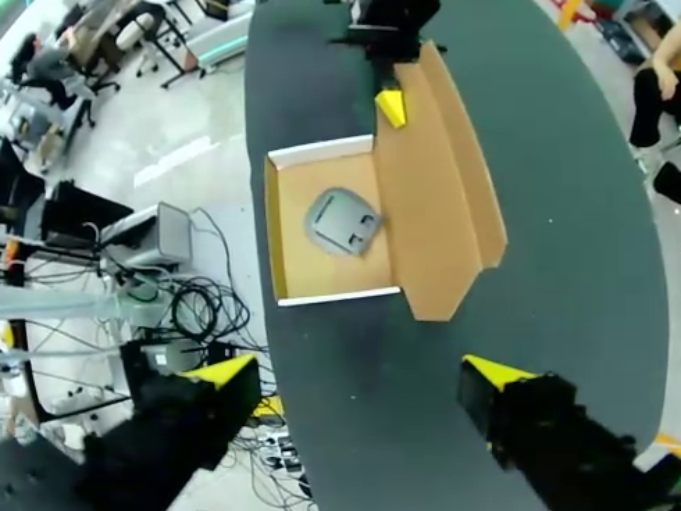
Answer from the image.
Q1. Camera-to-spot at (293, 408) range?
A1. About 35.9 centimeters

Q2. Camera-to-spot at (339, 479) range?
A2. About 33.5 centimeters

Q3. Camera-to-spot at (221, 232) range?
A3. About 114.6 centimeters

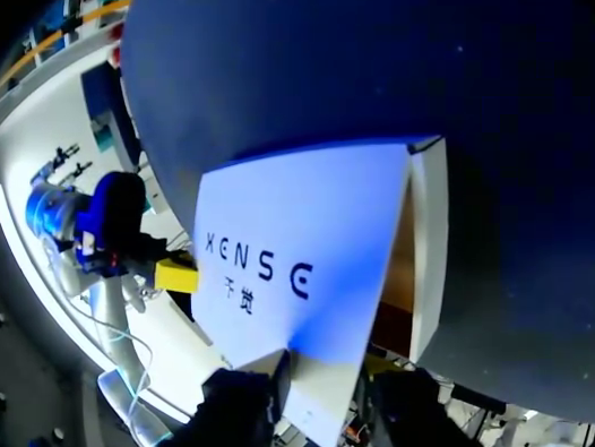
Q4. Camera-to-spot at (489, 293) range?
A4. About 10.5 centimeters

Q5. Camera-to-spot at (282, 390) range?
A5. About 8.0 centimeters

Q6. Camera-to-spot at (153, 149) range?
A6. About 48.9 centimeters

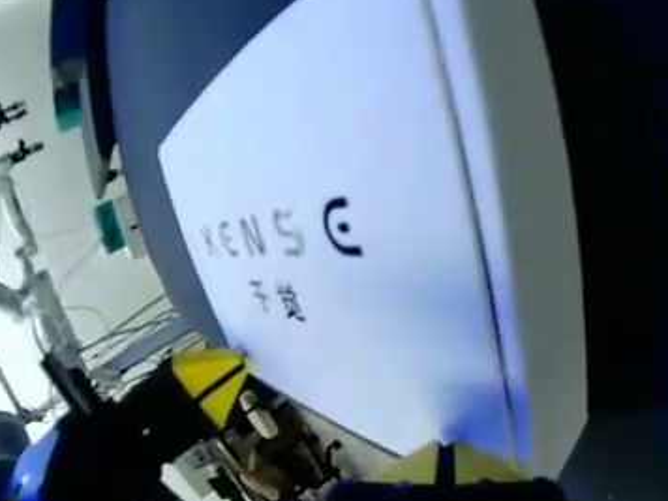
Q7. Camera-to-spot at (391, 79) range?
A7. About 6.5 centimeters

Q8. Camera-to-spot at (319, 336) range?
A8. About 12.4 centimeters

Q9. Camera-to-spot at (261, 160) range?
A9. About 10.7 centimeters

